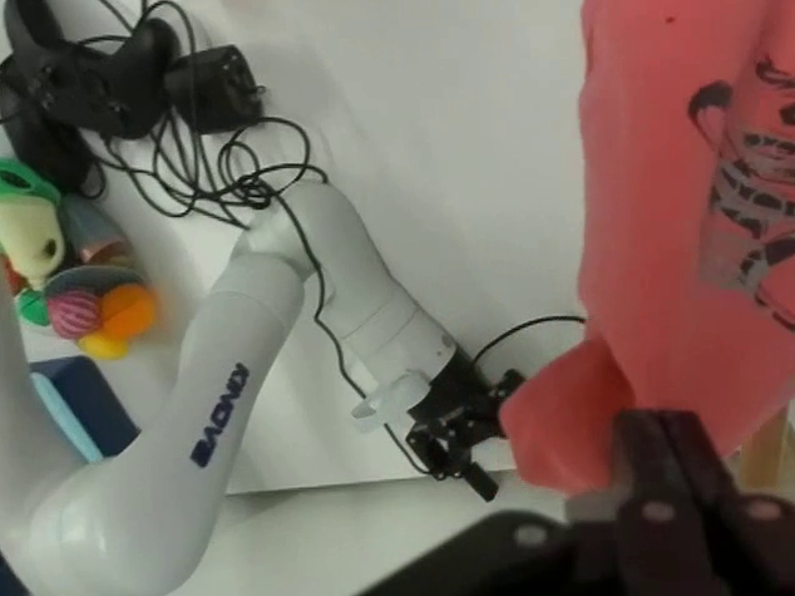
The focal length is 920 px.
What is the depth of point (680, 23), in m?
0.173
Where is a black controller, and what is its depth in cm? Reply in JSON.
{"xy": [97, 90], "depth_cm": 77.0}
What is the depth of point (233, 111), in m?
0.773
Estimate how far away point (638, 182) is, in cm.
17.1
